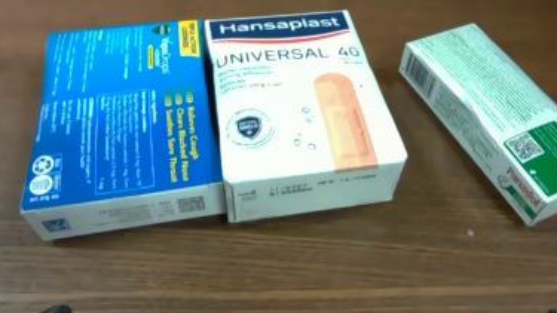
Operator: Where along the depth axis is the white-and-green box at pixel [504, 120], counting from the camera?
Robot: 0.234 m.
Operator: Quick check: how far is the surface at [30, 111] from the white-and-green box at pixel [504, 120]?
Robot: 0.249 m.
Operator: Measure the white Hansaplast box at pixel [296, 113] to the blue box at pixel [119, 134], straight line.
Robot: 0.079 m.
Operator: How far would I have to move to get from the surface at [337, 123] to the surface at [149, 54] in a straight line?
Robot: 0.106 m.
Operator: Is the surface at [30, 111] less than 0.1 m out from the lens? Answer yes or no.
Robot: No.
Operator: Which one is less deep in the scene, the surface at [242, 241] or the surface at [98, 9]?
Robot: The surface at [242, 241].
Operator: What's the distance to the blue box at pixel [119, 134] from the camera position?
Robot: 0.221 m.
